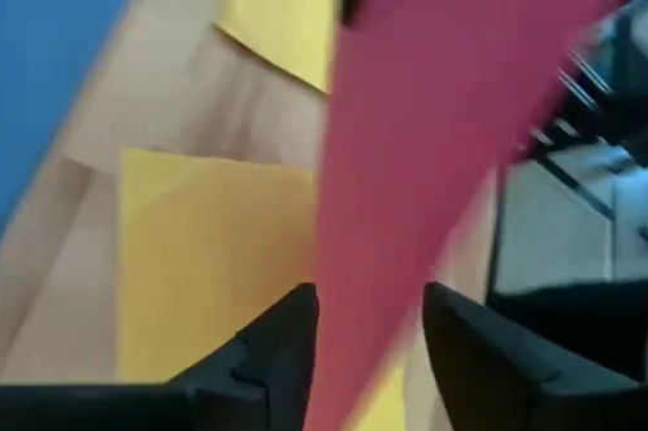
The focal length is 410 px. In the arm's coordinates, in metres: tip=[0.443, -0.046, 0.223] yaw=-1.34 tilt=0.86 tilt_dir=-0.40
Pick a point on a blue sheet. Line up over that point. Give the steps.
Blue sheet: pixel (10, 49)
Spot straight below the gripper: (173, 343)
Offset right in the image: about -0.121 m
Offset up in the image: about 0.169 m
Image right, in the arm's axes = (cos(yaw), sin(yaw)) = (cos(-1.34), sin(-1.34)) = (0.229, -0.973)
Image up, in the arm's axes = (-sin(yaw), cos(yaw)) = (0.973, 0.229)
Move = offset right * image right + offset up * image up = -0.121 * (0.229, -0.973) + 0.169 * (0.973, 0.229) = (0.137, 0.156) m
New position = tip + move = (0.443, -0.046) + (0.137, 0.156) = (0.580, 0.110) m
Distance to move = sqrt(0.137^2 + 0.156^2) = 0.208 m
Lined up already (within 0.02 m)? 0.208 >= 0.02, so no
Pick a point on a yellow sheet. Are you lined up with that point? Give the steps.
Yellow sheet: pixel (283, 27)
Spot straight below the gripper: (173, 343)
Offset right in the image: about 0.055 m
Offset up in the image: about 0.272 m
Image right, in the arm's axes = (cos(yaw), sin(yaw)) = (cos(-1.34), sin(-1.34)) = (0.229, -0.973)
Image up, in the arm's axes = (-sin(yaw), cos(yaw)) = (0.973, 0.229)
Move = offset right * image right + offset up * image up = 0.055 * (0.229, -0.973) + 0.272 * (0.973, 0.229) = (0.277, 0.009) m
New position = tip + move = (0.443, -0.046) + (0.277, 0.009) = (0.720, -0.037) m
Distance to move = sqrt(0.277^2 + 0.009^2) = 0.277 m
Lined up (within 0.02 m)? 0.277 >= 0.02, so no
